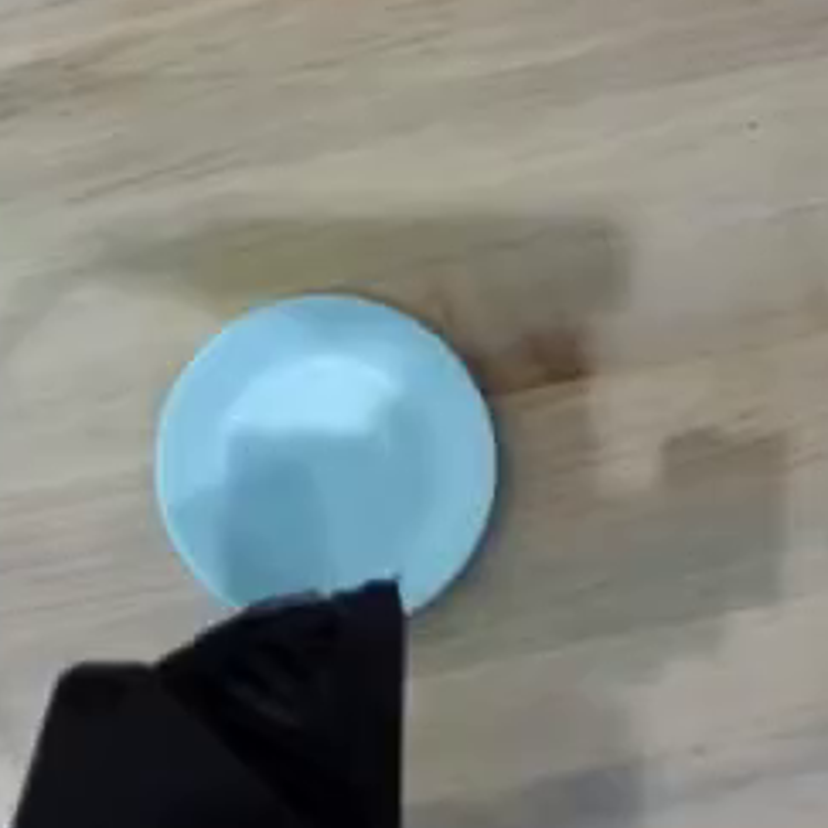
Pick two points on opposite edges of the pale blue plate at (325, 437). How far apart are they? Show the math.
Real span ≈ 11.4 cm
Edges: (158, 448), (495, 455)
Apparent span = √((495 − 158)² + (455 − 448)²) = 337 px
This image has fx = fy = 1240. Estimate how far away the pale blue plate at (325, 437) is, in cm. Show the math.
Distance from the camera = focal length × real span ÷ apparent span = 1240 × 11.4 ÷ 337 = 41.9 cm
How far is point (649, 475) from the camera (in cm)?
43.4
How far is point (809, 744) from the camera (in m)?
0.449
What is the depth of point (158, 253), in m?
0.417
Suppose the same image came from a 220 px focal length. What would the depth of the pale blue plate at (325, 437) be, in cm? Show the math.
Distance from the camera = focal length × real span ÷ apparent span = 220 × 11.4 ÷ 337 = 7.4 cm
